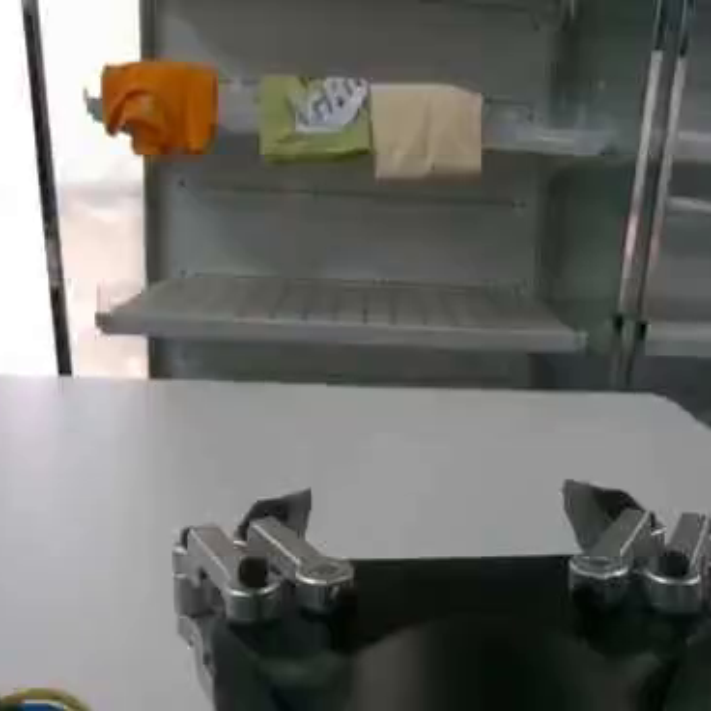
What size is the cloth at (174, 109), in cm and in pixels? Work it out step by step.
Actual size ≈ 18.6 cm
Endpoints: (103, 109), (217, 109)
Apparent size = 217 − 103 = 114 px
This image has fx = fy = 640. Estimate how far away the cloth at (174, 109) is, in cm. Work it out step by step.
Distance = focal length × actual size / apparent size = 640 × 18.6 / 114 = 104.4 cm
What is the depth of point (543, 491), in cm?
45.6
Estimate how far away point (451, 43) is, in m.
1.429
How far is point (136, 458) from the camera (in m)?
0.463
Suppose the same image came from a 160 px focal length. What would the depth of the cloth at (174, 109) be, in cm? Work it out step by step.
Distance = focal length × actual size / apparent size = 160 × 18.6 / 114 = 26.1 cm
